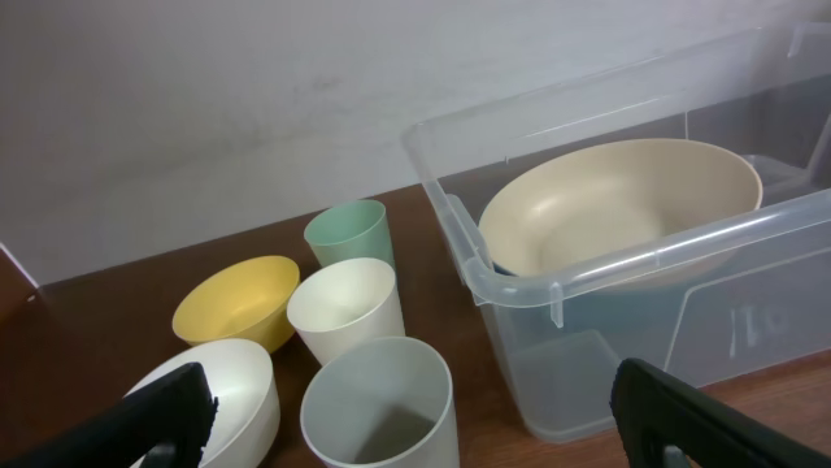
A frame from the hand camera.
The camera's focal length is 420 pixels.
Which side should I shove the white bowl seen at (235, 359) from, right or left, so it slides out of the frame across the more distant side edge?
left
To get the yellow bowl seen at (231, 307) more centred, should the arm rotate the camera a bit right?
no
